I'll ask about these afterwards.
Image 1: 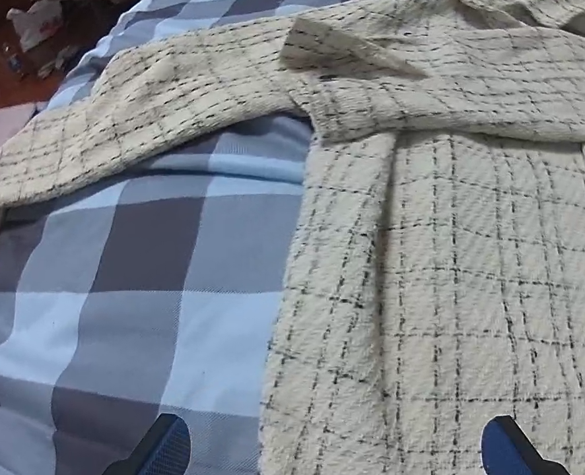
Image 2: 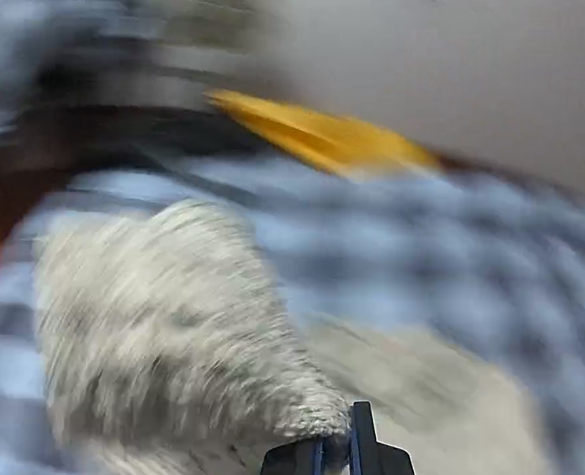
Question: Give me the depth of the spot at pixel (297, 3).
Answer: 167.6 cm

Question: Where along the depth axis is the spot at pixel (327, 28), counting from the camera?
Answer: 173.6 cm

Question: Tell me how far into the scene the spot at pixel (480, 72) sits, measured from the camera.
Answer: 172.5 cm

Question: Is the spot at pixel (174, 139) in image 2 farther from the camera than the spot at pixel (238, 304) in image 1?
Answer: Yes

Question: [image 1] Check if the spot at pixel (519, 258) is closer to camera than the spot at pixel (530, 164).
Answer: Yes

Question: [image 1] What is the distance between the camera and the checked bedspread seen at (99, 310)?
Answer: 26.7 cm

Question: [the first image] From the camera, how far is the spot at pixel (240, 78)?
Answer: 37.1 cm

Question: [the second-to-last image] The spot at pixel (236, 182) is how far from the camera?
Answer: 31.1 cm

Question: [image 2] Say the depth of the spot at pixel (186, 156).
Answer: 77.6 cm

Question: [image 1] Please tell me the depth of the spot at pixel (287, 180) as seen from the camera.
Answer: 30.6 cm

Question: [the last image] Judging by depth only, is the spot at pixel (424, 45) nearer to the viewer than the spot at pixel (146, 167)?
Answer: No

